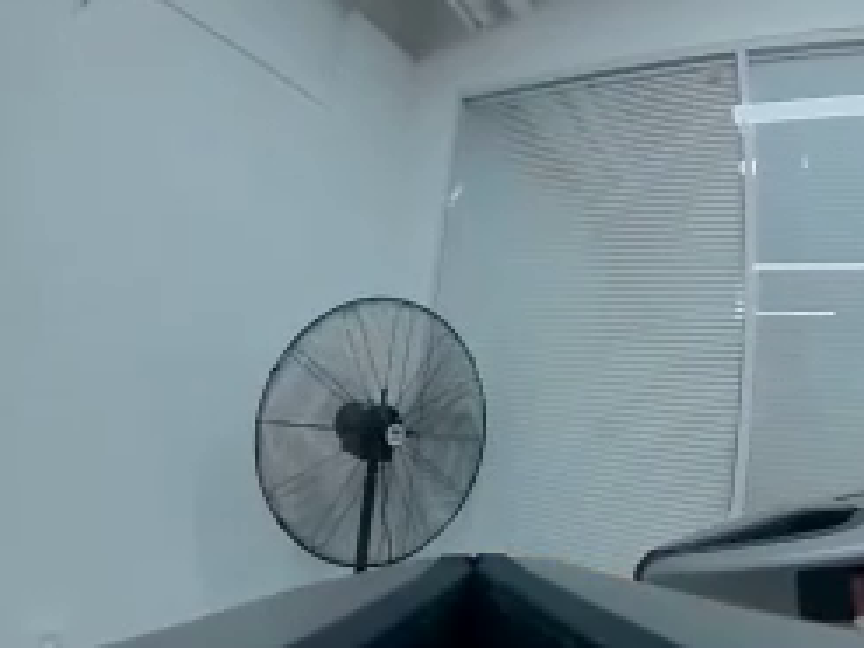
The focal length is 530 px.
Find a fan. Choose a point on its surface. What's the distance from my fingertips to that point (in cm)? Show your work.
Where the fingertips would meet: at (509, 555), depth ≈ 11.0 cm
Fan: at (376, 404), depth ≈ 158.1 cm
Forward = object depth − fingertip depth = 158.1 − 11.0 = 147.1 cm
Right of the fingertips ≈ -30.2 cm
Down from the fingertips ≈ 22.8 cm
Distance = √(forward² + right² + down²) = √(147.1² + (-30.2)² + 22.8²) = 151.9 cm
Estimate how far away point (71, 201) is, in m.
1.16
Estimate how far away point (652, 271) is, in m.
1.65
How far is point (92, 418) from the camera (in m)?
1.22
